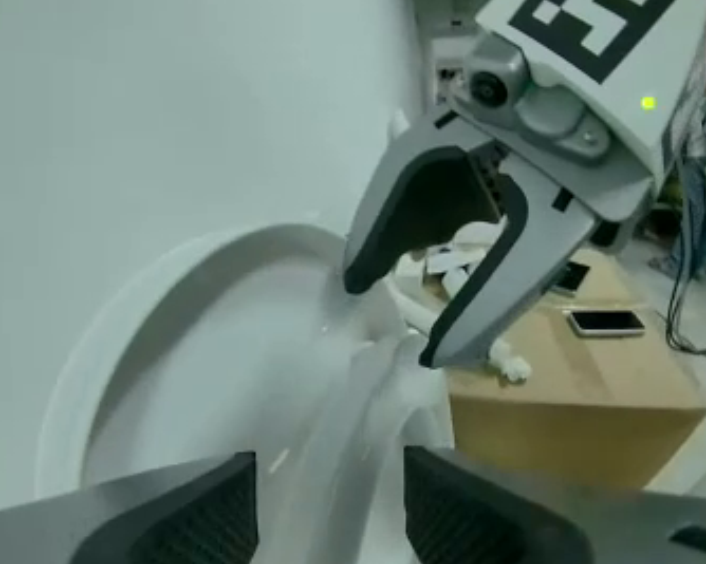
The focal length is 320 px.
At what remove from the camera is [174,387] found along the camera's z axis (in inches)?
5.52

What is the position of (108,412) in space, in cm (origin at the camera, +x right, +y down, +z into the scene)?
(-9.7, 5.2, 10.1)

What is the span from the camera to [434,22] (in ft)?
10.545

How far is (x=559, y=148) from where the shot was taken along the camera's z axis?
0.390 ft

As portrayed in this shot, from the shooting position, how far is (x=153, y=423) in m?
0.126

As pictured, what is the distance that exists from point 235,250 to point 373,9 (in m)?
1.613

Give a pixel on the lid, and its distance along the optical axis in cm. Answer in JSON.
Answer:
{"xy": [157, 374], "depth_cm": 13.0}

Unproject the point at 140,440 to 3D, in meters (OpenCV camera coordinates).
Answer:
(-0.096, 0.072, 0.118)

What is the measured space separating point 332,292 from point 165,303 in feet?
0.535

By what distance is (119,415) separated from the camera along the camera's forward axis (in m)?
0.107

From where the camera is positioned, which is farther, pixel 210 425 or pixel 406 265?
pixel 406 265

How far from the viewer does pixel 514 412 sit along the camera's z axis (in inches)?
17.07

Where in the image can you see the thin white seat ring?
(339, 478)

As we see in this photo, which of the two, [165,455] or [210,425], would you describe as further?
[210,425]

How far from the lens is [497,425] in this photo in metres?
0.449

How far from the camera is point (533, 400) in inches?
16.58

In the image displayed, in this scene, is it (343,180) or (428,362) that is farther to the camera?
(343,180)

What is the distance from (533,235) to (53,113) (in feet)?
1.127

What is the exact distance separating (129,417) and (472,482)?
13.4 cm
